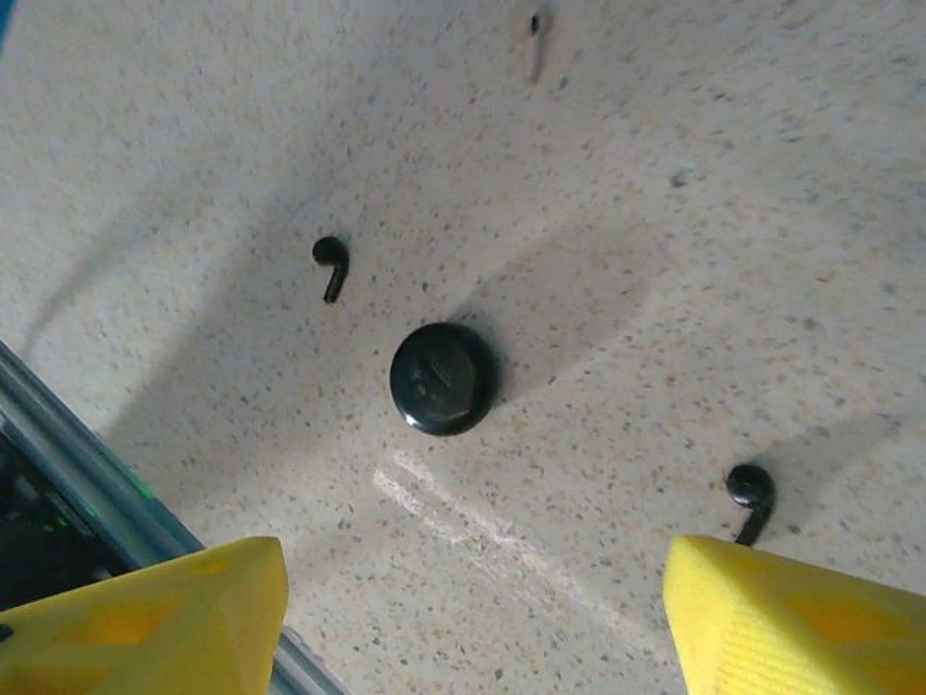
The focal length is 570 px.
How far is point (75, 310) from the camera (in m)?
0.363
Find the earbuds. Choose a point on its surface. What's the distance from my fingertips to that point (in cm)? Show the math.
Where the fingertips would meet: at (473, 563), depth ≈ 9.3 cm
Earbuds: at (327, 255), depth ≈ 27.5 cm
Ahead = object depth - fingertip depth = 27.5 - 9.3 = 18.2 cm
Right of the fingertips ≈ -6.8 cm
Down from the fingertips ≈ -8.2 cm
Distance = sqrt(ahead^2 + right^2 + down^2) = sqrt(18.2^2 + (-6.8)^2 + (-8.2)^2) = 21.1 cm
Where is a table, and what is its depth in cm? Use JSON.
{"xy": [693, 217], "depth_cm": 21.7}
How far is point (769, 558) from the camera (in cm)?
7.9
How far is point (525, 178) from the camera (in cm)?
24.4
